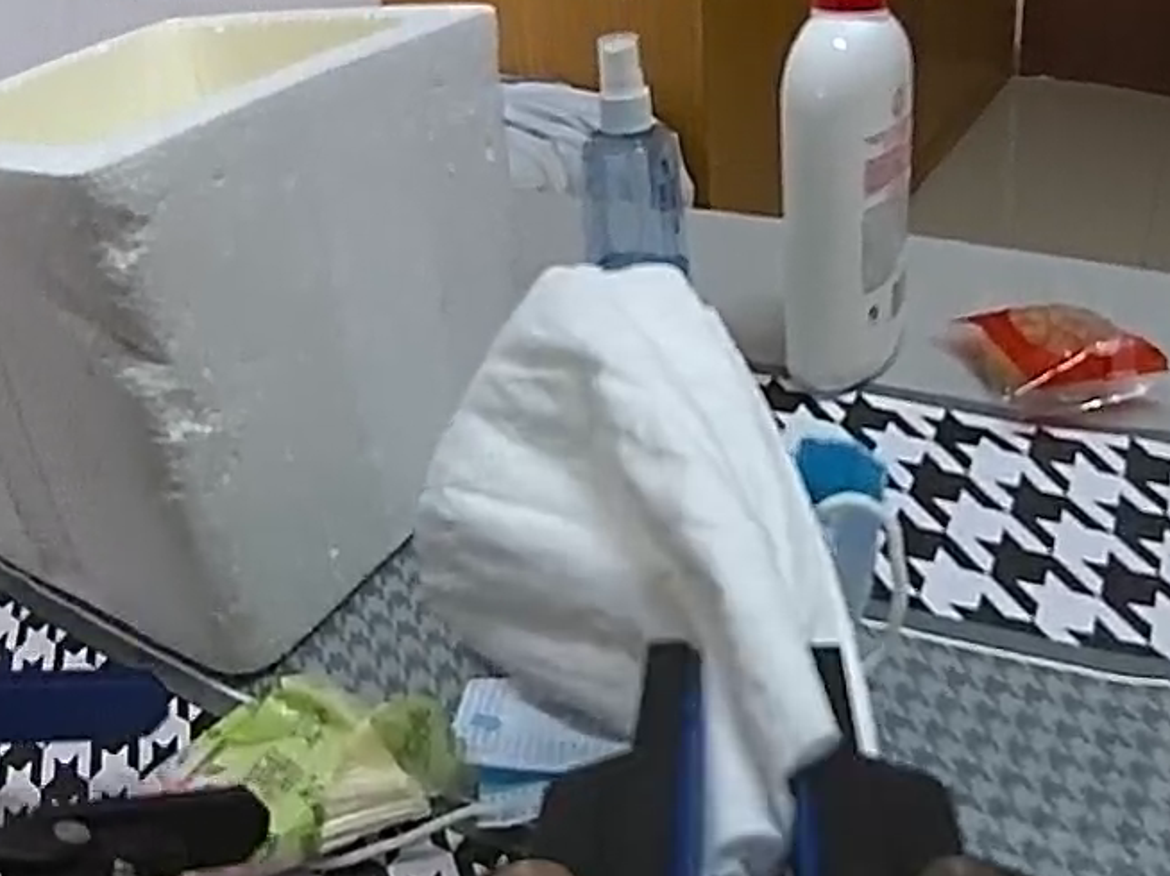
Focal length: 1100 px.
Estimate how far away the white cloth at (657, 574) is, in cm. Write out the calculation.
Actual span ~ 4.5 cm
Edge pixels: (532, 697), (786, 450)
Apparent span = sqrt((786 - 532)**2 + (697 - 450)**2) = 354 px
Depth = focal length * actual span / apparent span = 1100 * 4.5 / 354 = 14.0 cm
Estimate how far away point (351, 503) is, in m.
0.324
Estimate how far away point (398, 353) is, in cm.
33.5
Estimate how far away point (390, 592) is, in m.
0.336
